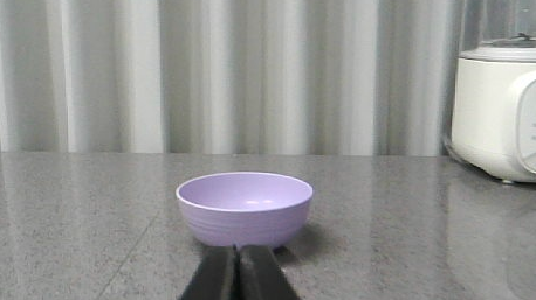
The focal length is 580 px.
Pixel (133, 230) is 0.0 in above the countertop.
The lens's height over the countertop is 8.6 in.
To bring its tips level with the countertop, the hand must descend 6.5 in.
